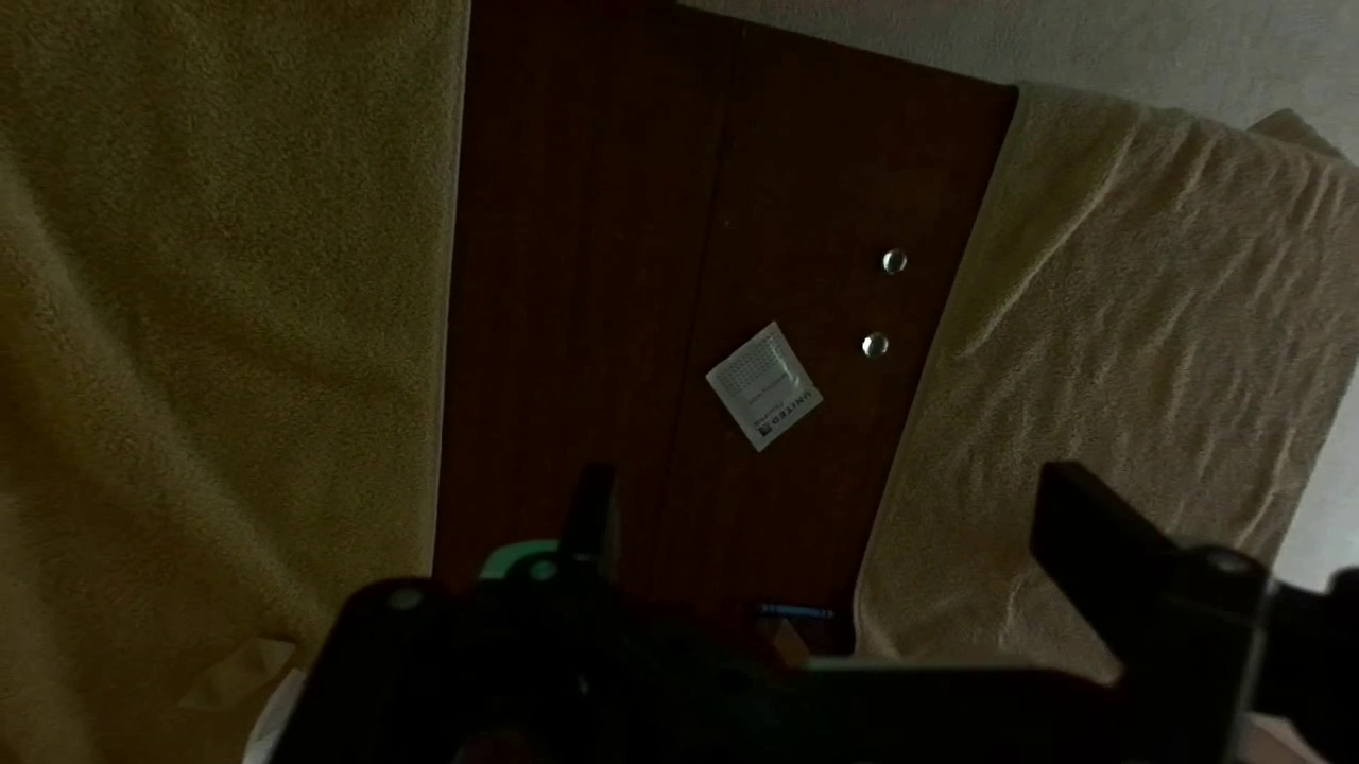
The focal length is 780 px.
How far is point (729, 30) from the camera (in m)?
0.48
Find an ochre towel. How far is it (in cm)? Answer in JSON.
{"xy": [235, 264], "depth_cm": 41.5}
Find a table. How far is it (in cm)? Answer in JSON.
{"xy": [573, 318], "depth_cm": 50.1}
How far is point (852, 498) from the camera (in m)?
0.63
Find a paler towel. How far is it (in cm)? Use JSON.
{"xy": [1147, 318], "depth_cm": 67.4}
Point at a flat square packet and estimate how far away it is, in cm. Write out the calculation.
Pixel: (766, 386)
Opposite edges: (729, 412), (800, 363)
Span in pixels = sqrt((800 - 729)**2 + (412 - 363)**2) = 86 px
Real span ~ 6.3 cm
Depth = focal length * real span / span in pixels = 780 * 6.3 / 86 = 57.1 cm
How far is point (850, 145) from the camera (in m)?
0.53
